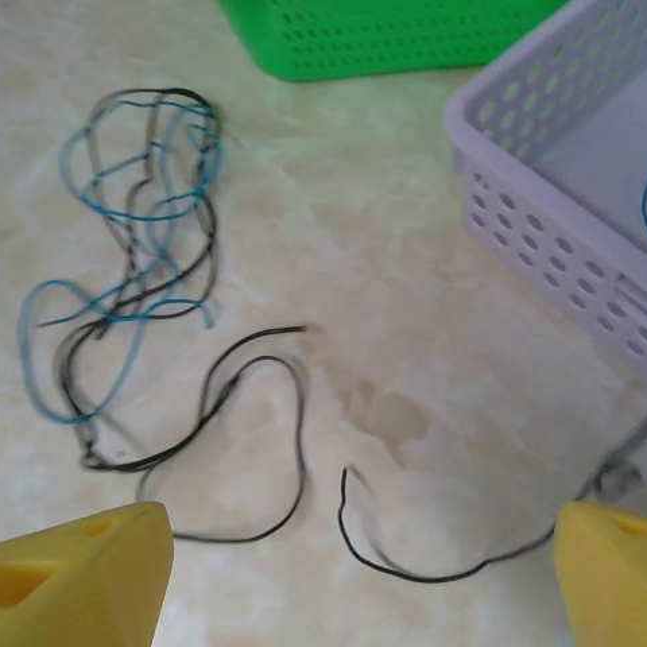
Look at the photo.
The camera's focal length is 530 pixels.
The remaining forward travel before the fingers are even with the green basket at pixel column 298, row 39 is 25.7 cm.
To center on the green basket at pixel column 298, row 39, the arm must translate left.
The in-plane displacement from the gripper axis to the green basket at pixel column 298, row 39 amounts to 3.3 cm to the left and 9.0 cm up.
